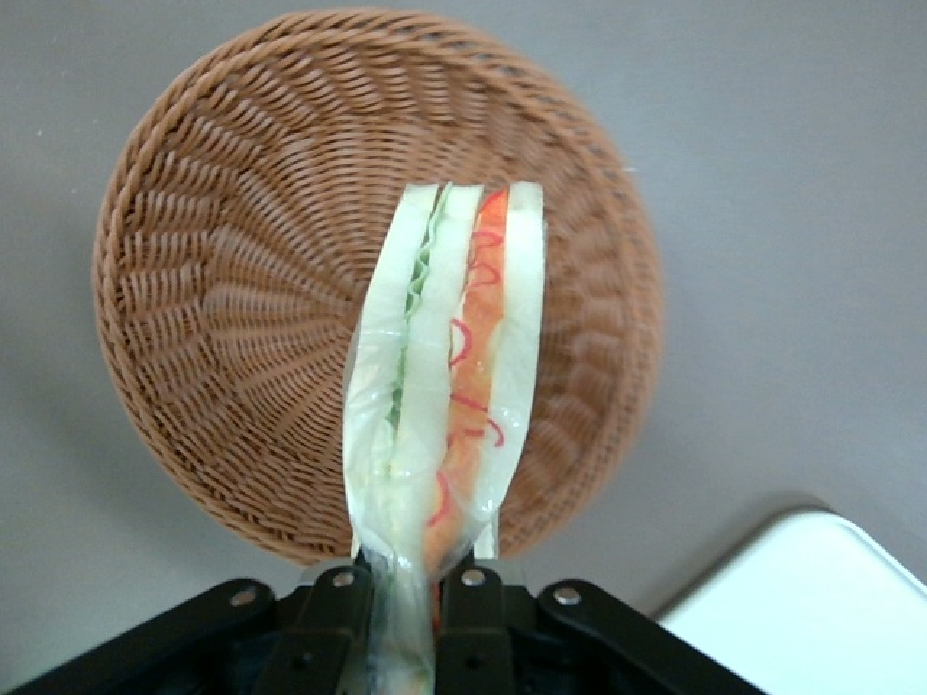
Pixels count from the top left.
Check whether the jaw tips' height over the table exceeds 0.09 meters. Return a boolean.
True.

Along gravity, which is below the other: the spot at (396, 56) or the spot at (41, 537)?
spot at (41, 537)

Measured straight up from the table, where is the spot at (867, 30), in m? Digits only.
0.00

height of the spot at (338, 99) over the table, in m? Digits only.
0.02

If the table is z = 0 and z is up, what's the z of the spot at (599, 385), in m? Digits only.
0.04

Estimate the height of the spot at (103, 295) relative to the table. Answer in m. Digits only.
0.05

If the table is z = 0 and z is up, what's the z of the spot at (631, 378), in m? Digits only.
0.06

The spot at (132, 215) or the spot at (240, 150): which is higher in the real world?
spot at (132, 215)

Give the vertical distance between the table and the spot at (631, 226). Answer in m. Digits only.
0.06

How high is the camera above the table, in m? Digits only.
0.33

